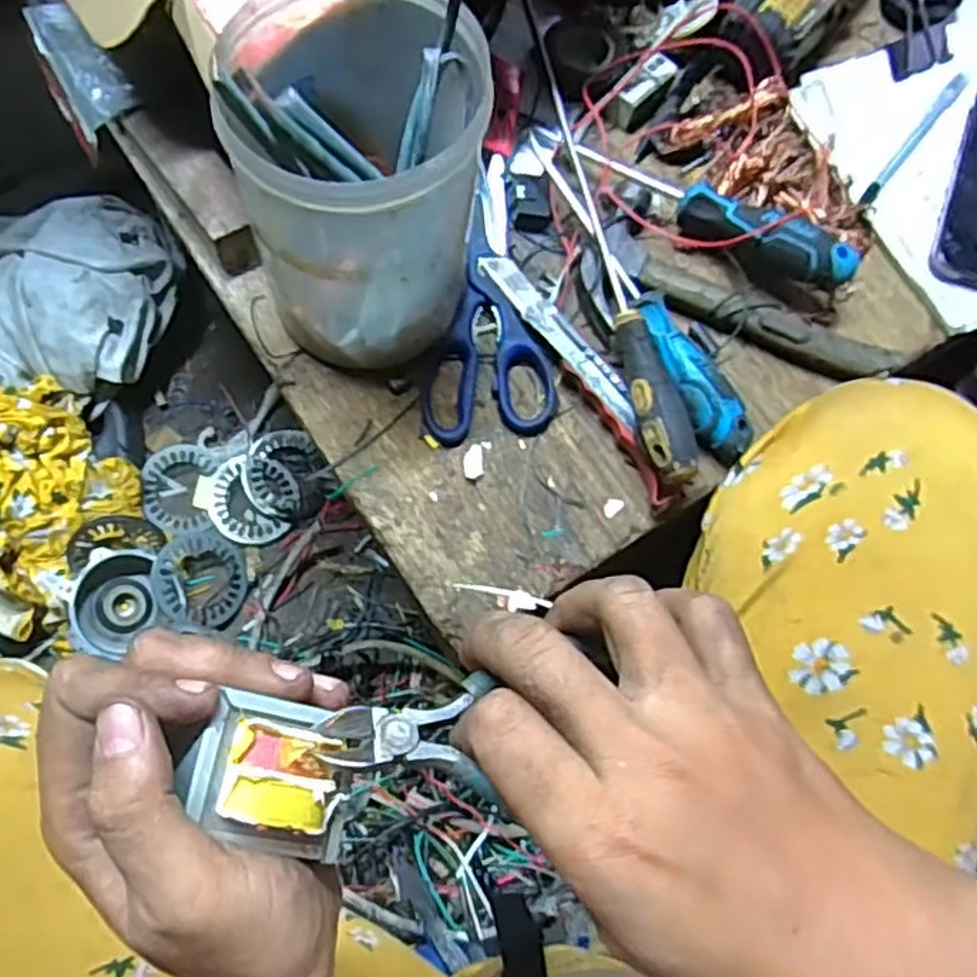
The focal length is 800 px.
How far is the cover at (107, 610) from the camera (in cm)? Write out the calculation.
Edges: (112, 550), (112, 659)
Actual span ≈ 10.6 cm
Span in the image = 659 - 550 = 109 px
Depth = focal length · actual span / span in the image = 800 · 10.6 / 109 = 77.8 cm
